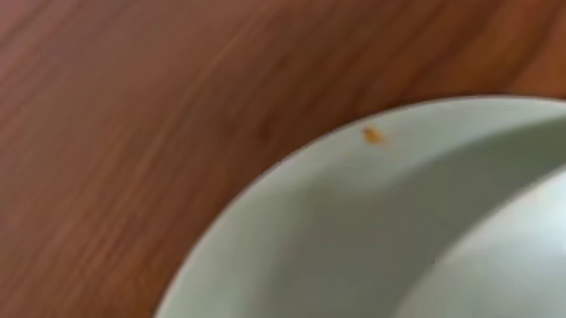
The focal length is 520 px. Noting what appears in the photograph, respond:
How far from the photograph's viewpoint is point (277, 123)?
20.0 centimetres

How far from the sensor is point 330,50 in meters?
0.205

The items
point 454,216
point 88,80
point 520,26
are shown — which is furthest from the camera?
point 88,80

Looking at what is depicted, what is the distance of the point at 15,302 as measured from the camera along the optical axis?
212 millimetres

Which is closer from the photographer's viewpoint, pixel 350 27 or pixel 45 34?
pixel 350 27

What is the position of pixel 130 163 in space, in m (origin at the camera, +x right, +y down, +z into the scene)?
(-0.065, 0.002, 0.220)

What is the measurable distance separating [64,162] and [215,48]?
8.6cm

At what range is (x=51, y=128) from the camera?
249mm

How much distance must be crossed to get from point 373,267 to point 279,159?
5.8 cm

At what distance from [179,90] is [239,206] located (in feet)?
0.279

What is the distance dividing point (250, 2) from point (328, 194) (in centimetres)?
11.3

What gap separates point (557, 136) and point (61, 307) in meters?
0.185

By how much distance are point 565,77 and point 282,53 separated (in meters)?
0.103

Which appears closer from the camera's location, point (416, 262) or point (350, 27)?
point (416, 262)

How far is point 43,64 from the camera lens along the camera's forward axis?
27.3 centimetres

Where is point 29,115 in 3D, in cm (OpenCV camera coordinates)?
(-12.7, -2.2, 26.0)

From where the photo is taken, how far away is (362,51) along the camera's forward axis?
19.9 cm

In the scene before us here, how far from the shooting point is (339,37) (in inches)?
8.11

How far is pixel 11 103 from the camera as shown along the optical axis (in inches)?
10.65

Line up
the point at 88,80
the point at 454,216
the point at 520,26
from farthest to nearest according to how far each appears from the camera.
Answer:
the point at 88,80
the point at 520,26
the point at 454,216

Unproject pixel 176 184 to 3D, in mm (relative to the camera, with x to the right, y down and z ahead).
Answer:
(-42, 10, 206)

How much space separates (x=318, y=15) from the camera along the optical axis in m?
0.216

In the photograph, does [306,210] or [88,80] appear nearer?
[306,210]
